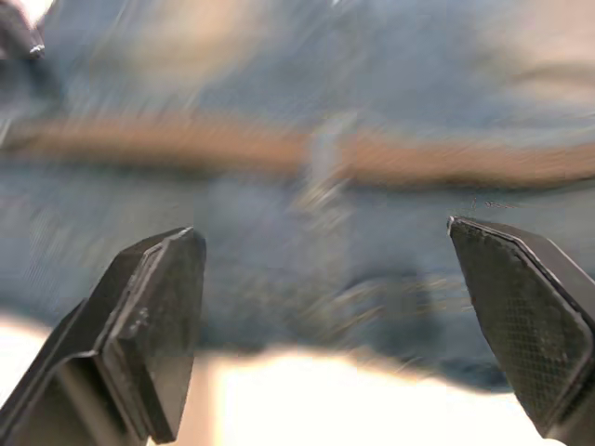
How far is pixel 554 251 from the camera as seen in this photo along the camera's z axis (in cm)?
7.1

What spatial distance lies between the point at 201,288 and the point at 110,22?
26.3cm

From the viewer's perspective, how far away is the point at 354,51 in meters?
0.210

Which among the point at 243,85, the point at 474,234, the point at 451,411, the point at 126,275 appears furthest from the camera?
the point at 243,85

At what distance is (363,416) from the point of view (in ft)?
0.393

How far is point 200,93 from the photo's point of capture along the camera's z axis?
0.205m

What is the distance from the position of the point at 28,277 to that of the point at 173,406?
12.5 centimetres

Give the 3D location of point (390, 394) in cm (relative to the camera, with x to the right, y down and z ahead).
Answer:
(3.2, 6.0, 12.2)

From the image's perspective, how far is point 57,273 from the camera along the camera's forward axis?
153 millimetres

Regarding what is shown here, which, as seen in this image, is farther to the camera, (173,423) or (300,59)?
(300,59)

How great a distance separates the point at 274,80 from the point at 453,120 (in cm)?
9.9

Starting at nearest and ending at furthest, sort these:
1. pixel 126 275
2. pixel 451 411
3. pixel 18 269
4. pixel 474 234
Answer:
pixel 126 275, pixel 474 234, pixel 451 411, pixel 18 269

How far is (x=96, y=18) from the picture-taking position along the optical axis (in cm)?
27.0

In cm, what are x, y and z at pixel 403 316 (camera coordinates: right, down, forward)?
(3.8, 3.6, 13.1)

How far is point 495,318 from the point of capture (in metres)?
0.081

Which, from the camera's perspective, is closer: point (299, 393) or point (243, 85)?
point (299, 393)

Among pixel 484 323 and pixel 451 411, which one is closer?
pixel 484 323

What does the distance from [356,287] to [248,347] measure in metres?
0.045

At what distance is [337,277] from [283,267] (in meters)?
0.021

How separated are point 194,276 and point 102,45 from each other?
237mm

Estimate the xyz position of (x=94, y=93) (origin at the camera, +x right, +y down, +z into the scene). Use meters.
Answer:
(-0.121, -0.074, 0.214)

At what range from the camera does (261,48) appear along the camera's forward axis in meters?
0.228

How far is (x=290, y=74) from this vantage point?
0.682 feet
